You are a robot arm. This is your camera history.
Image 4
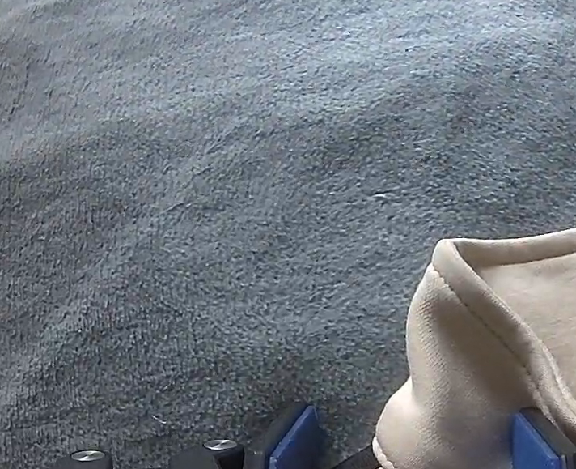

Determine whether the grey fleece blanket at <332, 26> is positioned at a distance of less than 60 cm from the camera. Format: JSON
{"value": true}
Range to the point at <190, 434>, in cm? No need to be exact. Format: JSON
{"value_cm": 16}
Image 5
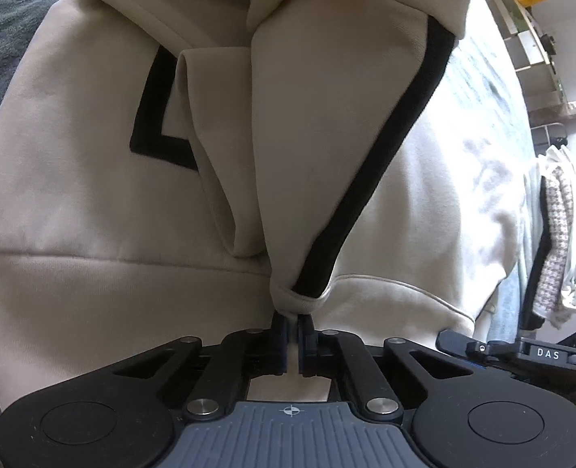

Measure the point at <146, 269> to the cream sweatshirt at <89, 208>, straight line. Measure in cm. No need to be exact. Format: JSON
{"value_cm": 4}
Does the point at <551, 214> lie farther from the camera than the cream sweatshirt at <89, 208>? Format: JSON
{"value": true}
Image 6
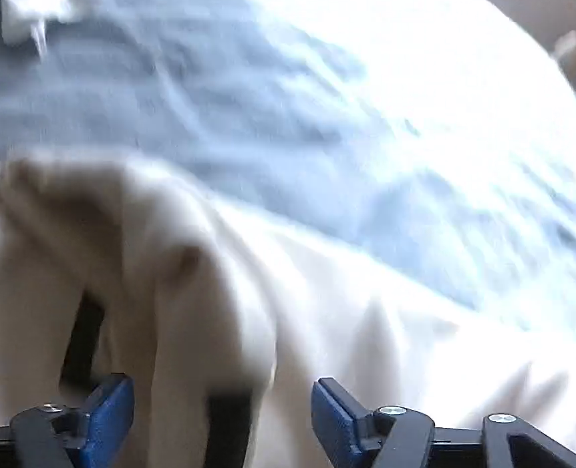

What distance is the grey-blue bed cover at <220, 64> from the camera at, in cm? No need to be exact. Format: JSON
{"value_cm": 48}
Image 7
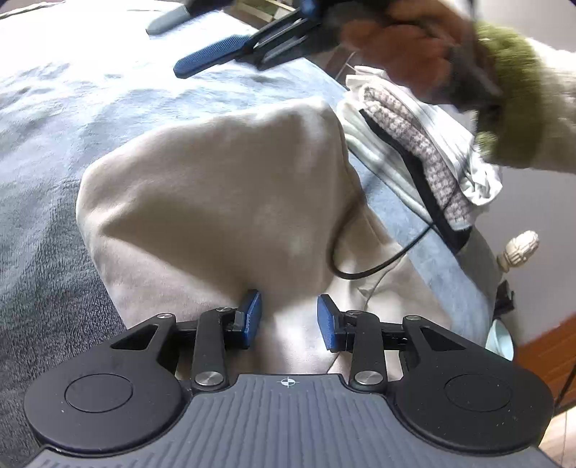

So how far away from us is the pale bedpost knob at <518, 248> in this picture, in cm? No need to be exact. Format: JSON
{"value_cm": 55}
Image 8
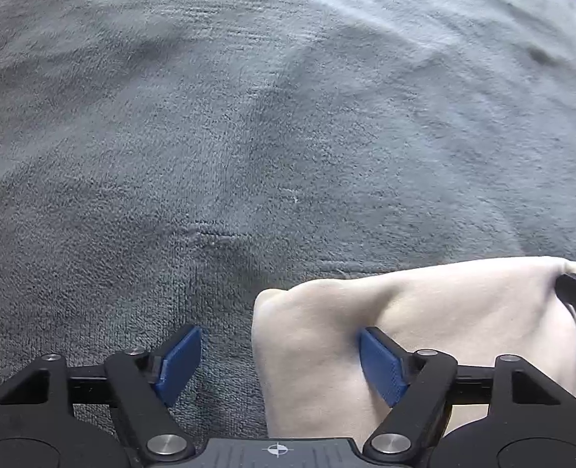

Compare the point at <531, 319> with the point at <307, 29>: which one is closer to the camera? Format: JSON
{"value": "point at <531, 319>"}
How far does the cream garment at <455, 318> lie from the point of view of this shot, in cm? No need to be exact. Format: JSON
{"value_cm": 17}
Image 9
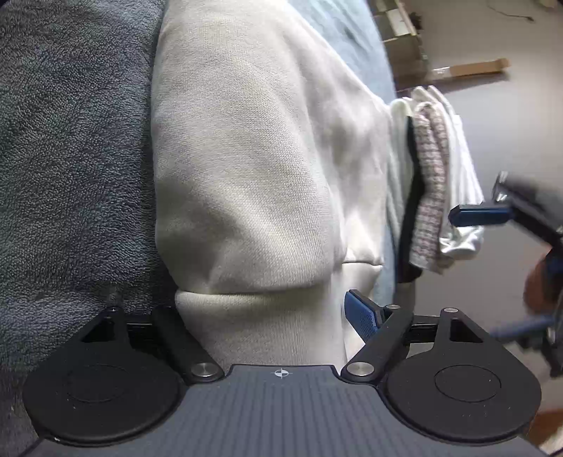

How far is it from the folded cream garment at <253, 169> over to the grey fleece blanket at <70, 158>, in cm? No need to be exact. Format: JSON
{"value_cm": 8}
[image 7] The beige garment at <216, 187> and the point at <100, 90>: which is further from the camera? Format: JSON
{"value": "point at <100, 90>"}
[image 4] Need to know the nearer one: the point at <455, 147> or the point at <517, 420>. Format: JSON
{"value": "point at <517, 420>"}
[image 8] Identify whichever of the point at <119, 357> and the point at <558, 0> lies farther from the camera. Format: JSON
{"value": "point at <558, 0>"}
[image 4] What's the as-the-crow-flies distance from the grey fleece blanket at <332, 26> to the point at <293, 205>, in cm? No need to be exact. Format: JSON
{"value_cm": 8}
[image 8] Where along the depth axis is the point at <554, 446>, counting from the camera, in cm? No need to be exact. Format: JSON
{"value_cm": 5}
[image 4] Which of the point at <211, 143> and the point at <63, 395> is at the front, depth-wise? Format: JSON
{"value": "point at <63, 395>"}
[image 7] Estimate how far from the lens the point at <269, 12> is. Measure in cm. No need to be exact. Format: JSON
{"value_cm": 139}
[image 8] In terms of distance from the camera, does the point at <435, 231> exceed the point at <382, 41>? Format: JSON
{"value": false}
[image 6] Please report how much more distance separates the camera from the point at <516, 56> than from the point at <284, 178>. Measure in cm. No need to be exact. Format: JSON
{"value_cm": 70}
